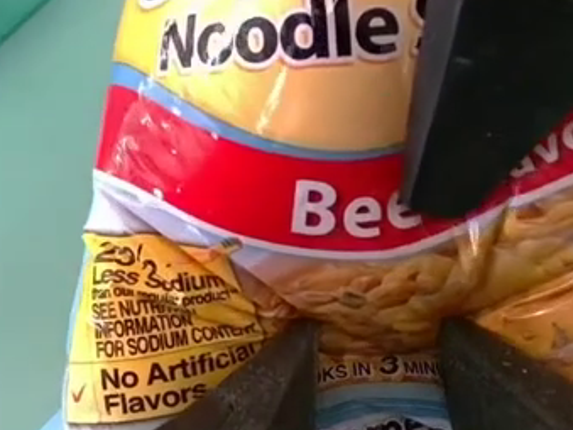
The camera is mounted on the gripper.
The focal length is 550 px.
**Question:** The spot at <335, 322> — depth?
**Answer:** 0.095 meters

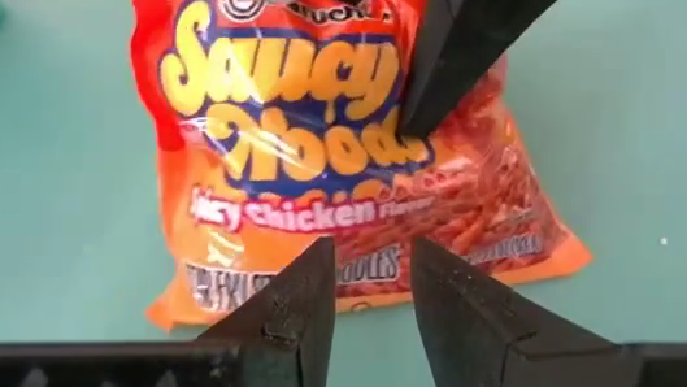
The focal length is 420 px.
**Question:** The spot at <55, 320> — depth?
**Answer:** 0.147 meters

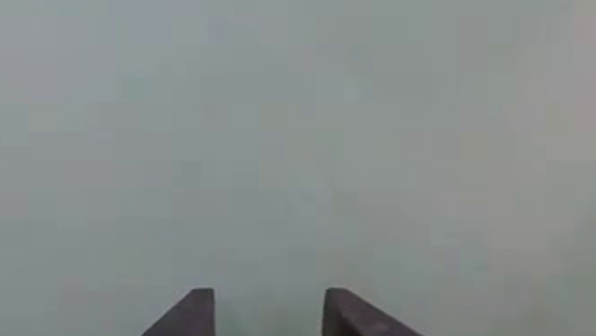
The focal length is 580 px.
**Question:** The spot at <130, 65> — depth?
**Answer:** 0.139 meters

